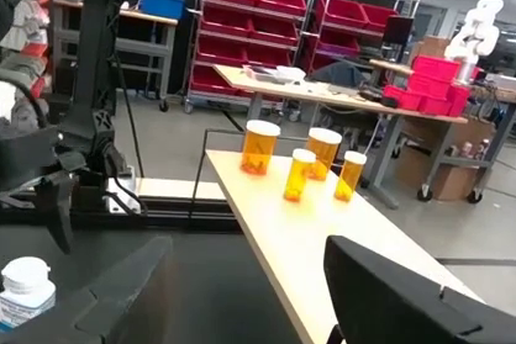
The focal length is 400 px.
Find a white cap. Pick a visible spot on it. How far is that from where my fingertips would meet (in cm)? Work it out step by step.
Where the fingertips would meet: at (248, 250), depth ~ 10.9 cm
White cap: at (25, 273), depth ~ 38.9 cm
Ahead = object depth - fingertip depth = 38.9 - 10.9 = 28.0 cm
Right of the fingertips ~ -19.1 cm
Down from the fingertips ~ 7.0 cm
Total distance = sqrt(ahead**2 + right**2 + down**2) = sqrt(28.0**2 + (-19.1)**2 + 7.0**2) = 34.6 cm
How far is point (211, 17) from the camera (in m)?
4.193
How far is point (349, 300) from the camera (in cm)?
9.0
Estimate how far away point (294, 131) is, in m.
4.146
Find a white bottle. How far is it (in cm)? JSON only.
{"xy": [27, 297], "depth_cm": 38.5}
